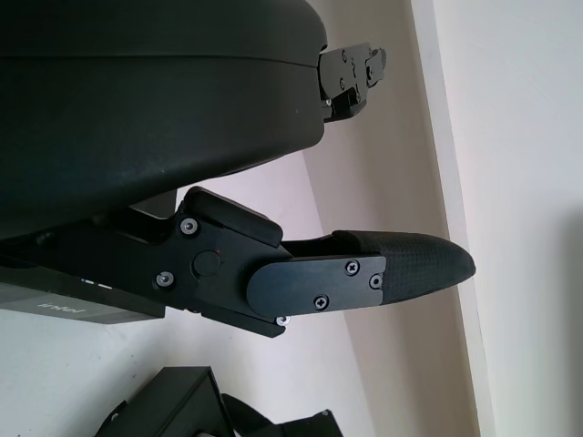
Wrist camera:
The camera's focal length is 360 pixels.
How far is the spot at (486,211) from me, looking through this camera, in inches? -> about 18.2 in
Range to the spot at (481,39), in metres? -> about 0.416 m
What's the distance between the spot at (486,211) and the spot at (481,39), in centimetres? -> about 21.0 cm
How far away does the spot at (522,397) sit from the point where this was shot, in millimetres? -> about 523 mm
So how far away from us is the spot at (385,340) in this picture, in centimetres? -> about 53.0 cm
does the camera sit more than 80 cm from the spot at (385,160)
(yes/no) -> no
